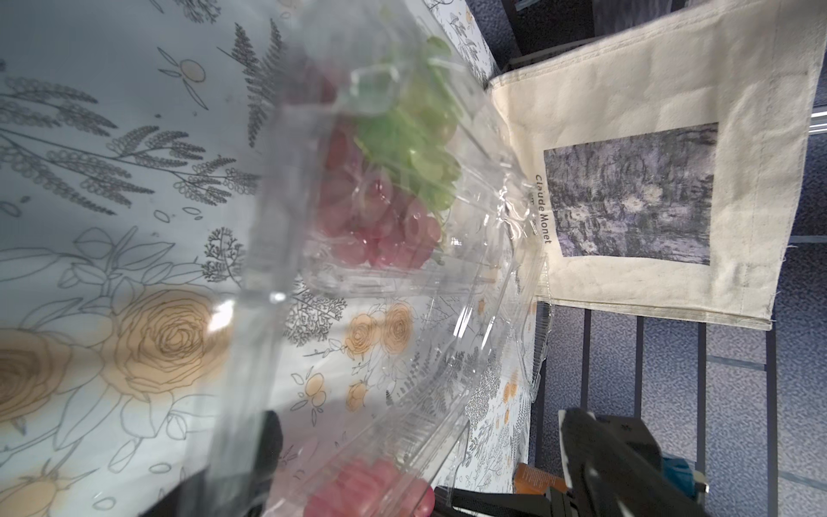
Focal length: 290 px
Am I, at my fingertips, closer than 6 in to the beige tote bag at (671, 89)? Nope.
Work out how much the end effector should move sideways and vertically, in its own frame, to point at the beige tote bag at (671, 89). Right 9.7 in; up 3.8 in.
